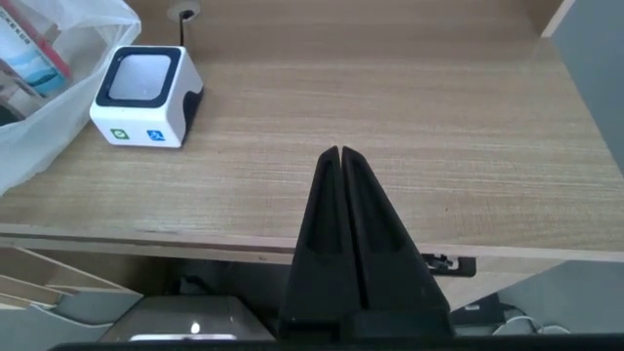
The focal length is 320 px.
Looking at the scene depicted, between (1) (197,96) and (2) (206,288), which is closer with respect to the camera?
(1) (197,96)

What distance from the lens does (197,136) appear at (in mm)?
423

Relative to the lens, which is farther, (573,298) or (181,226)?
(573,298)

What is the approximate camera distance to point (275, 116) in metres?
0.442

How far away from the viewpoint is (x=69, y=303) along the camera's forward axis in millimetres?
987

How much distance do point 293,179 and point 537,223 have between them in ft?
0.932

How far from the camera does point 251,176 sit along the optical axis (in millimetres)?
388

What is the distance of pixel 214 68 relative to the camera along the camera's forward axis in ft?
1.636

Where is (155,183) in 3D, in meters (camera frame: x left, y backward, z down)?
(0.187, -0.383, 0.011)

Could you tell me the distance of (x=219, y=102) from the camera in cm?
45.8

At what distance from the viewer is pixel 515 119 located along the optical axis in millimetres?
437

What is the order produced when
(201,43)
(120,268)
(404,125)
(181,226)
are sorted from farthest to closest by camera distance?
(120,268), (201,43), (404,125), (181,226)

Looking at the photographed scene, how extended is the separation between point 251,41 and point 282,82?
120 millimetres

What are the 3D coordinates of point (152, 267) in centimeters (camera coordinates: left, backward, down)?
(51.8, -103.9, 30.5)

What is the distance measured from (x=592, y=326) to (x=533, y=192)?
0.967 meters

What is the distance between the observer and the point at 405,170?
394 millimetres

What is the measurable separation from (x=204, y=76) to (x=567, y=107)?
20.96 inches

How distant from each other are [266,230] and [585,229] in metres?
0.355

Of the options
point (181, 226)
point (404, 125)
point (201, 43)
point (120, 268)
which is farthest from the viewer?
point (120, 268)

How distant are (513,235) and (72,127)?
542mm

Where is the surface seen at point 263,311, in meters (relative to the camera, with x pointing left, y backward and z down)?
(0.142, -0.966, 0.417)

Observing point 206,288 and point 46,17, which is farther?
point 206,288

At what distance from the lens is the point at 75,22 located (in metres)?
0.466
